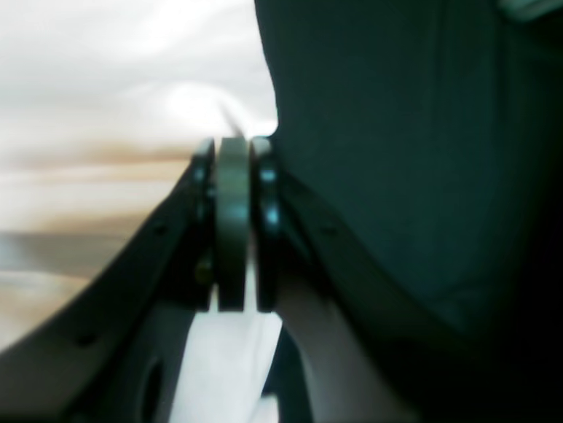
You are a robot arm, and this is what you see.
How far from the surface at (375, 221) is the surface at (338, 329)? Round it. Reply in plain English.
The surface at (338, 329) and the surface at (375, 221) are 18cm apart.
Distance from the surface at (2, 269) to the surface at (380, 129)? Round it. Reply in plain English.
The segment joining the surface at (380, 129) and the surface at (2, 269) has a length of 21cm.
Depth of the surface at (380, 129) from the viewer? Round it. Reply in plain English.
As far as I can tell, the surface at (380, 129) is 24cm from the camera.
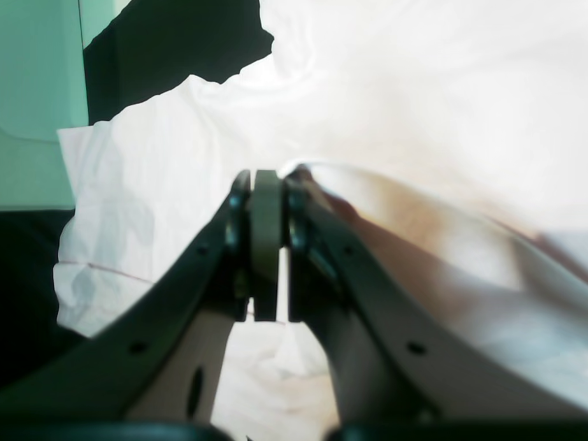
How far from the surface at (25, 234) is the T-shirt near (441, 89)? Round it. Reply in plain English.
The T-shirt near (441, 89) and the surface at (25, 234) are 60cm apart.
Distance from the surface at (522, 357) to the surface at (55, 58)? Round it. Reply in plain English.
The segment joining the surface at (55, 58) and the surface at (522, 357) has a length of 66cm.
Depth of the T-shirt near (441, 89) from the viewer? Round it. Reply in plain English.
As far as I can tell, the T-shirt near (441, 89) is 20cm from the camera.
